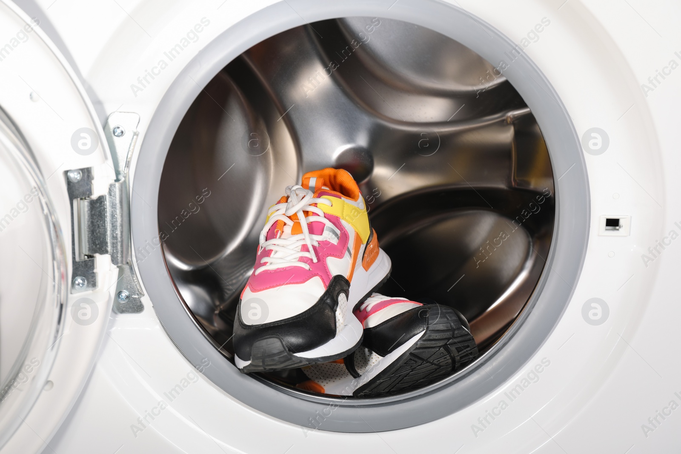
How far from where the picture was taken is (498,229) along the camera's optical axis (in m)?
0.84

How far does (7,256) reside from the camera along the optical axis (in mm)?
476

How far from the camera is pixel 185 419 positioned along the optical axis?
0.52m

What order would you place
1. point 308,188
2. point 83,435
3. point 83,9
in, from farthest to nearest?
point 308,188
point 83,435
point 83,9

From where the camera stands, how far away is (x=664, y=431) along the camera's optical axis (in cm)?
49

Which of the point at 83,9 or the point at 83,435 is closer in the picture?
the point at 83,9

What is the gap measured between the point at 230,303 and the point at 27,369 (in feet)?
1.20

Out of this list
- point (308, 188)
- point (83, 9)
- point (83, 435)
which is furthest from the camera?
point (308, 188)

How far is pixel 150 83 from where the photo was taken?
18.3 inches

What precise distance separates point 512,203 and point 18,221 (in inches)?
29.5

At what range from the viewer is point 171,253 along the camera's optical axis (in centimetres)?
73

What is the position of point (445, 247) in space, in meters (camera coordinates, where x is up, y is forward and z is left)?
(-0.04, 0.87, -0.21)

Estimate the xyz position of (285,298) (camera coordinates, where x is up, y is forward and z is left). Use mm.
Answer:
(-93, 578, 71)

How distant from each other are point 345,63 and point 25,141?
57cm

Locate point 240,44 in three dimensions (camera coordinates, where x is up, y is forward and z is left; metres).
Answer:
(0.19, 0.47, 0.11)

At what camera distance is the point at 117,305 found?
0.51 m

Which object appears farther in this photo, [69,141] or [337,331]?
[337,331]

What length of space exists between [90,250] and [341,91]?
22.2 inches

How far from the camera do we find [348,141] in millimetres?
901

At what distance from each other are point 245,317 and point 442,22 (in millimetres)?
423

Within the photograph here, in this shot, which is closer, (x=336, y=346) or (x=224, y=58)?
(x=224, y=58)

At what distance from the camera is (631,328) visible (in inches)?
18.6

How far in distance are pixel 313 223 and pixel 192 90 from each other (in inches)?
10.2
